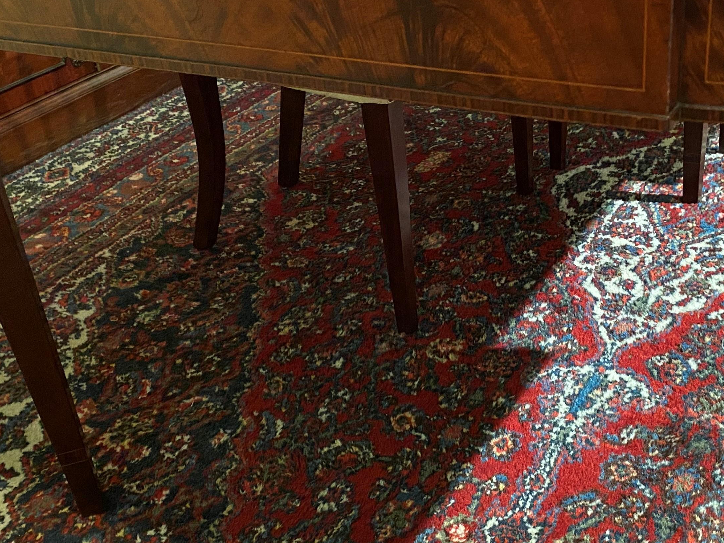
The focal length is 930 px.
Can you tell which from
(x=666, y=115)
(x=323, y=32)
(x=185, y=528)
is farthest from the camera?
(x=185, y=528)

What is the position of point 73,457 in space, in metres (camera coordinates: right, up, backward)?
(-0.46, -0.30, -1.55)

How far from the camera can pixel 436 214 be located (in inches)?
92.1

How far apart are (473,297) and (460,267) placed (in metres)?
0.13

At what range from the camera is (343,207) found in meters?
2.44

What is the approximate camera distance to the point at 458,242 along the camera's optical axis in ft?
7.26

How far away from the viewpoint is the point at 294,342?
195 cm

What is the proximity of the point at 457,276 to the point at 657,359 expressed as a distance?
51cm

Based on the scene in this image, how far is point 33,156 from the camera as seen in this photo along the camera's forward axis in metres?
2.95

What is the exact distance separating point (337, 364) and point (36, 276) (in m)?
0.89

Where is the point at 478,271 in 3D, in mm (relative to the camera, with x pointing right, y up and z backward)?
(264, 0, -2098)

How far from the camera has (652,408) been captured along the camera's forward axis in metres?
1.64

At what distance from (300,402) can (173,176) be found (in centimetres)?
117

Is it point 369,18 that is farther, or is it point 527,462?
point 527,462

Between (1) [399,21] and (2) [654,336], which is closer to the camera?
(1) [399,21]

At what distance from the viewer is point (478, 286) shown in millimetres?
2046

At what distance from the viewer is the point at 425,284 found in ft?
6.81

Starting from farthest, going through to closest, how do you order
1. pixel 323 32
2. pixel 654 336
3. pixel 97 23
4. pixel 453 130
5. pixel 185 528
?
1. pixel 453 130
2. pixel 654 336
3. pixel 185 528
4. pixel 97 23
5. pixel 323 32

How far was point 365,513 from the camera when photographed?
1509 mm

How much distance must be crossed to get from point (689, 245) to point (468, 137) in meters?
0.85

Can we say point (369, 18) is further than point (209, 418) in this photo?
No

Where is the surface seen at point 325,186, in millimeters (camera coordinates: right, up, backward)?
(-94, 226, -2558)

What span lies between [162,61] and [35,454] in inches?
39.1
